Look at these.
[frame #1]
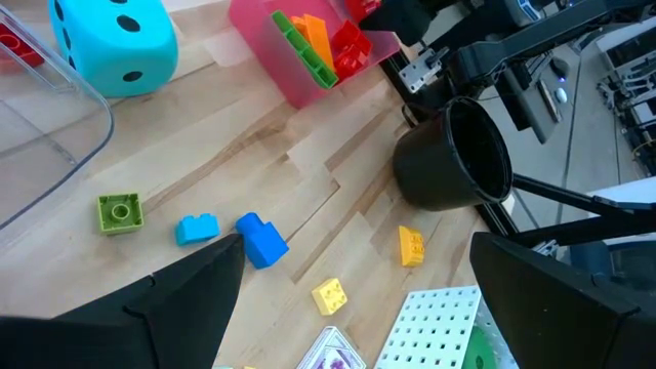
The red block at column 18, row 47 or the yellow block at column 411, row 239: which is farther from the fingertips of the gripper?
The yellow block
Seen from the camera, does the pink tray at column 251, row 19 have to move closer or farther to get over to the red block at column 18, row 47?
Closer
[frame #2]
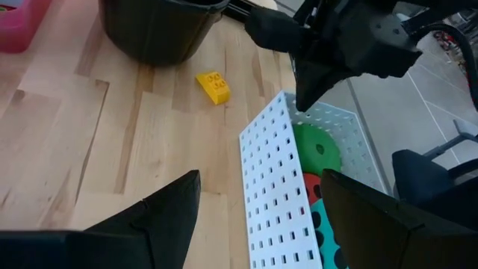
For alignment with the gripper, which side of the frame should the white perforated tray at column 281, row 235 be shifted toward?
Left
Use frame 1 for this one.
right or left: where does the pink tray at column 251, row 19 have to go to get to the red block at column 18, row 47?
Left
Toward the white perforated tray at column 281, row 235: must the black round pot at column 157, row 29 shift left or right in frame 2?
Right
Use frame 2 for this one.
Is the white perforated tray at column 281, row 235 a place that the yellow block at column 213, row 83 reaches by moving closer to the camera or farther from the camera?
Closer
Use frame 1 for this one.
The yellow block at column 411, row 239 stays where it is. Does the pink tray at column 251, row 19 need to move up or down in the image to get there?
Down
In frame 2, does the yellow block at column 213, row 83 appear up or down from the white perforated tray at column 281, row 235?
Up
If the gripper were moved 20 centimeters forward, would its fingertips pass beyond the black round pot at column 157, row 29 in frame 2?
No
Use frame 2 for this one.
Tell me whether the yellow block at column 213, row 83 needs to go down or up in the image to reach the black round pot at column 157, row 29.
Up
